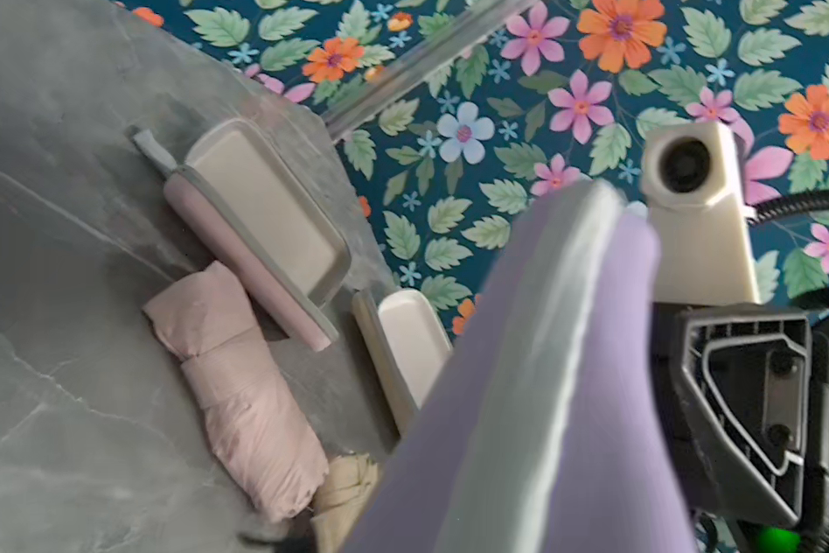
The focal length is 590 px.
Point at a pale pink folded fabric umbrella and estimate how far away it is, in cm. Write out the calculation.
Position in the image: (248, 388)
Opposite edges: (182, 278), (298, 513)
Span in the image = √((298 - 182)² + (513 - 278)²) = 262 px
Physical span ≈ 16.0 cm
Distance = focal length · physical span / span in the image = 590 · 16.0 / 262 = 36.0 cm
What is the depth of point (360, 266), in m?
0.75
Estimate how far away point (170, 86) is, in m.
0.55
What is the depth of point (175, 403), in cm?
37.7
